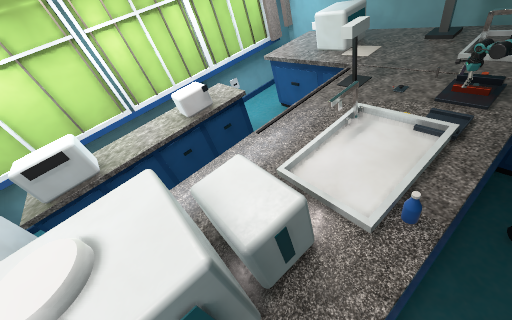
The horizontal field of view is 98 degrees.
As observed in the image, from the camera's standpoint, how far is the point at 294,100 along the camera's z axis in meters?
3.682

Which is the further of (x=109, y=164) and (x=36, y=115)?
(x=36, y=115)

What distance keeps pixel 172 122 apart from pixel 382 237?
8.222 ft

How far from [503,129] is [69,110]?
4250mm

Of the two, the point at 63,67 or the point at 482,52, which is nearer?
the point at 482,52

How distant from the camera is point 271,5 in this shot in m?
3.983

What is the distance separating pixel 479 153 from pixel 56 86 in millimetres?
4113

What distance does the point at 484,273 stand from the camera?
153.2cm

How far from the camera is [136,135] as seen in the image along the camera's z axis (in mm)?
2758

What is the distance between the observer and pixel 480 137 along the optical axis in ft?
4.153

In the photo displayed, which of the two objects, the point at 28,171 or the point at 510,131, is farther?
the point at 28,171

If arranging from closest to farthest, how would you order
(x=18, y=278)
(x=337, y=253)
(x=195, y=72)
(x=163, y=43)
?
(x=18, y=278), (x=337, y=253), (x=163, y=43), (x=195, y=72)

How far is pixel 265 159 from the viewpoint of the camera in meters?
1.637

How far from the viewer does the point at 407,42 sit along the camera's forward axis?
2474mm

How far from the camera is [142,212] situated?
762 mm

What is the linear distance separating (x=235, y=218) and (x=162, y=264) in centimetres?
33.4

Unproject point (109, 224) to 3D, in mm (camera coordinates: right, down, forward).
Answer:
(-501, 221, 762)

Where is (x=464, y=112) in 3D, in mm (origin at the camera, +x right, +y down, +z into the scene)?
(1351, -308, 1443)

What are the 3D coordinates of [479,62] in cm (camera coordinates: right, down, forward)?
(136.7, -59.6, 136.2)

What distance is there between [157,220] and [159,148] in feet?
6.606

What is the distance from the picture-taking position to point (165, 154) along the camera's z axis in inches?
102.18

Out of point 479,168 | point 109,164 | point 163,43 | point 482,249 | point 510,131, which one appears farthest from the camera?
point 163,43

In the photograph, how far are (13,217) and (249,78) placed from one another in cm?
425.9
